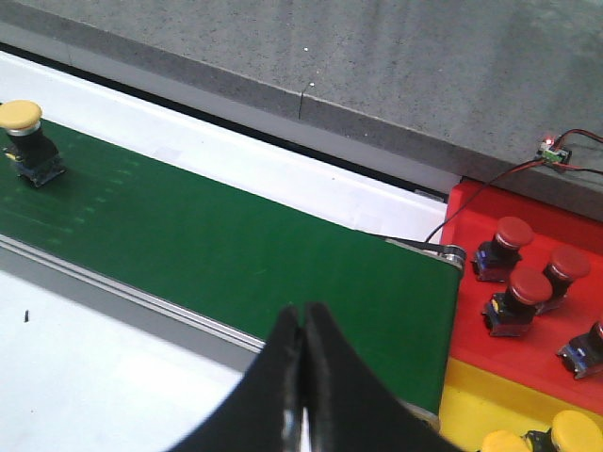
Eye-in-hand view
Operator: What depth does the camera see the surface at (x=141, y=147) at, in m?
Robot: 0.608 m
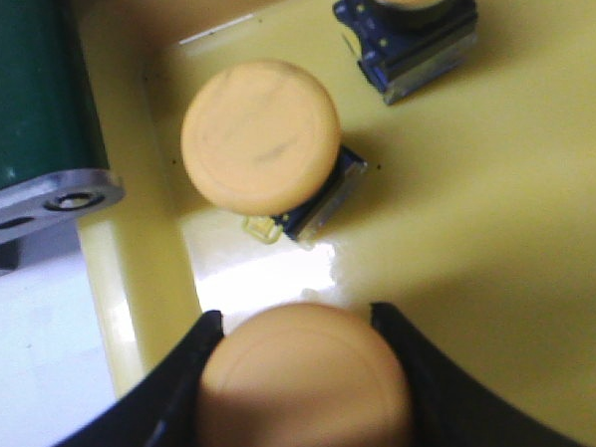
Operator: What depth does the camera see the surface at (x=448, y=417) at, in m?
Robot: 0.071 m
